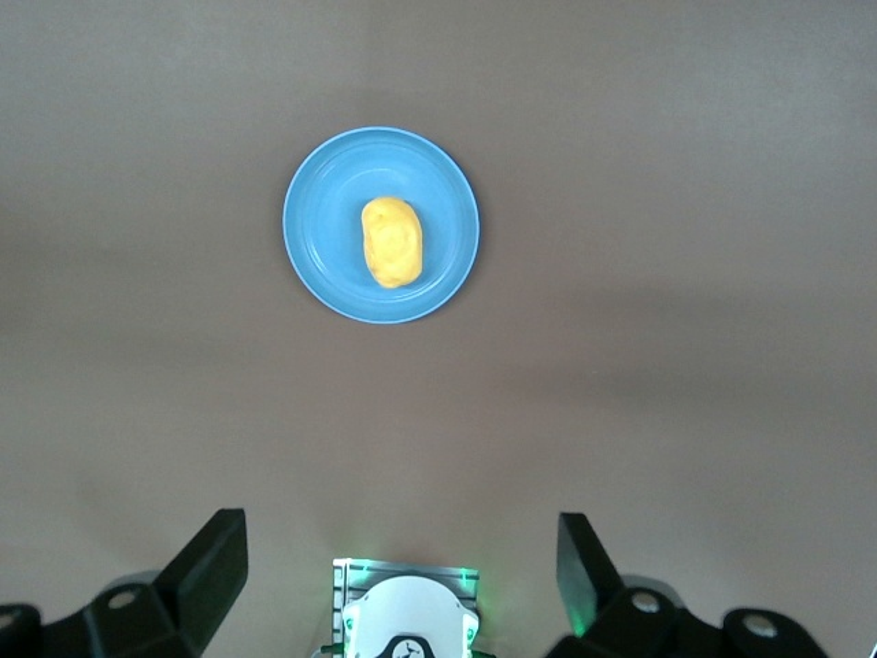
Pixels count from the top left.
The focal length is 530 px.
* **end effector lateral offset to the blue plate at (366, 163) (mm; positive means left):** +61
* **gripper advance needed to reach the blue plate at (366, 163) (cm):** 39.3
